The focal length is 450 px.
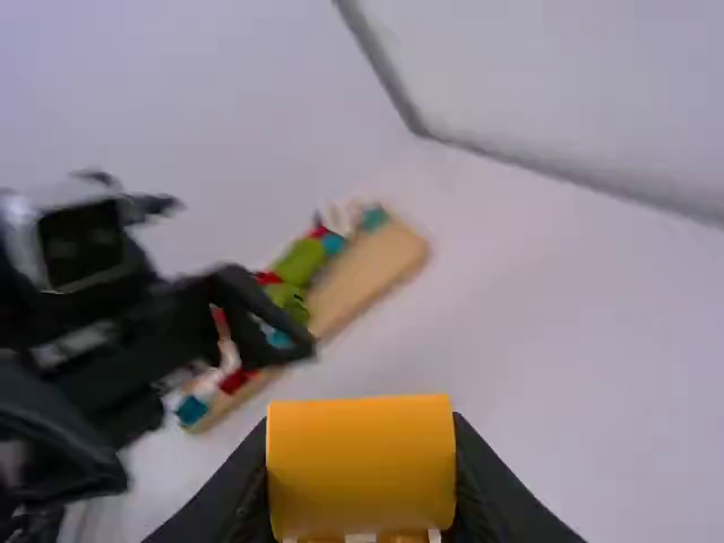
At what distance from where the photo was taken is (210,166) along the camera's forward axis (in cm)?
77.1

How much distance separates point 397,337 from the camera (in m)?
0.456

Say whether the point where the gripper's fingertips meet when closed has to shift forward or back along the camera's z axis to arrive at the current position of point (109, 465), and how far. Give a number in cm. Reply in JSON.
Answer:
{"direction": "forward", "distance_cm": 5.5}

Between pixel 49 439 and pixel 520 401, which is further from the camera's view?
pixel 520 401

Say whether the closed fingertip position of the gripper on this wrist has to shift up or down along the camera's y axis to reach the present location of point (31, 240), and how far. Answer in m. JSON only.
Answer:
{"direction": "up", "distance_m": 0.050}

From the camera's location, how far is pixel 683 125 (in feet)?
1.108

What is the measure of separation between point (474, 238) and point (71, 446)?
0.432 meters

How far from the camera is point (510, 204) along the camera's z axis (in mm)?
514

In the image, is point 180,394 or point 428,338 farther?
point 180,394

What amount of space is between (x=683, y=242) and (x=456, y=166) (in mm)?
363

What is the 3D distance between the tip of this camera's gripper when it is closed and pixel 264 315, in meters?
0.146

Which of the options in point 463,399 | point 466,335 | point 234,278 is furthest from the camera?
point 466,335

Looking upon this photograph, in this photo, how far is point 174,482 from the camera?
19.40 inches

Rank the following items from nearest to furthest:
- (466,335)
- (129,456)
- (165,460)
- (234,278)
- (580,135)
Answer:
(234,278), (466,335), (580,135), (165,460), (129,456)

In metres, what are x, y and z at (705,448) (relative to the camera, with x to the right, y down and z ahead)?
(0.188, 0.095, 0.242)

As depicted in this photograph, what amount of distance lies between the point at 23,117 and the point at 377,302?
610 millimetres

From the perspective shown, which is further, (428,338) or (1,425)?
(428,338)

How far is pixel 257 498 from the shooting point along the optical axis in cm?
6.6

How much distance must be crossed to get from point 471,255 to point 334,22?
1.698 feet

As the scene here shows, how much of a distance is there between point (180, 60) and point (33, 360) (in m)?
0.644

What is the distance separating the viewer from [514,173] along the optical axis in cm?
55.6

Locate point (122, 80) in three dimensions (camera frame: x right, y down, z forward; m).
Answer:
(-0.375, -0.305, 0.685)

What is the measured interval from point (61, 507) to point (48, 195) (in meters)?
0.129

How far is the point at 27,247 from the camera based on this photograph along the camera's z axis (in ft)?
0.608

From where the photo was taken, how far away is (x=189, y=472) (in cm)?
49.0

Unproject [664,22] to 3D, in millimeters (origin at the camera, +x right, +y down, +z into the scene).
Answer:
(204, -173, 298)

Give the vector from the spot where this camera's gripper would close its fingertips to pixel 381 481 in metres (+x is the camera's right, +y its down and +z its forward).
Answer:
(0.002, -0.002, -0.024)
